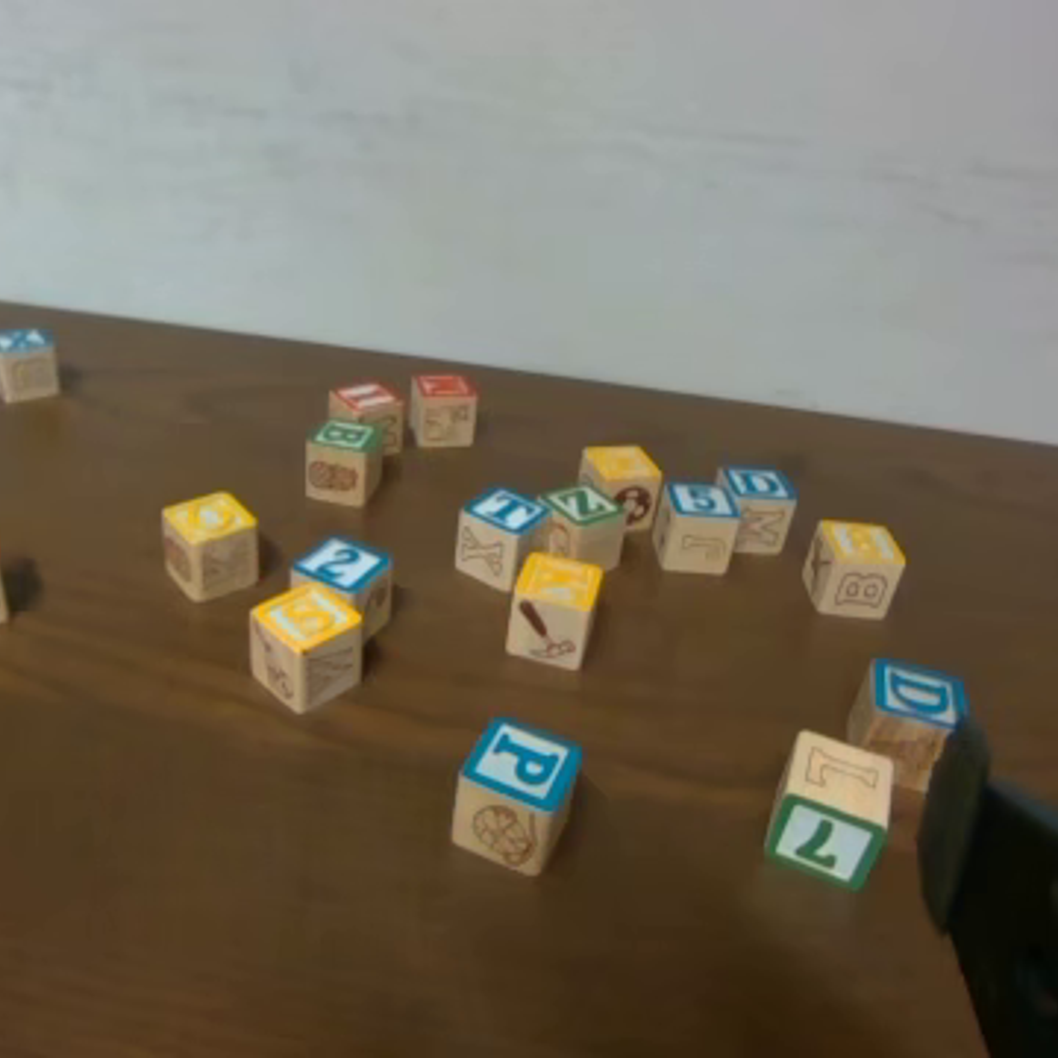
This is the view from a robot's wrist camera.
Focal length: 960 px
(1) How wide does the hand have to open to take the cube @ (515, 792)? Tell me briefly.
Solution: About 1.3 in across.
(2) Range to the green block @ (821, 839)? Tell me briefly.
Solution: The green block @ (821, 839) sits about 11.3 in away.
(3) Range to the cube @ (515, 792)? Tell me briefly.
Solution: Maybe 10.9 in.
